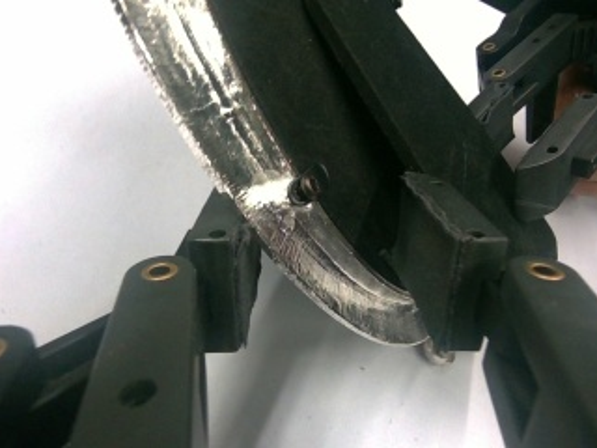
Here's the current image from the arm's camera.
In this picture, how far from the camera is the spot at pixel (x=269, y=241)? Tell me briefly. It's about 84 millimeters away.
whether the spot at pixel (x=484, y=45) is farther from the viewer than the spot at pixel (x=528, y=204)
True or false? true
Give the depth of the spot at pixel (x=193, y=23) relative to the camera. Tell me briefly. The spot at pixel (x=193, y=23) sits about 72 millimeters away.
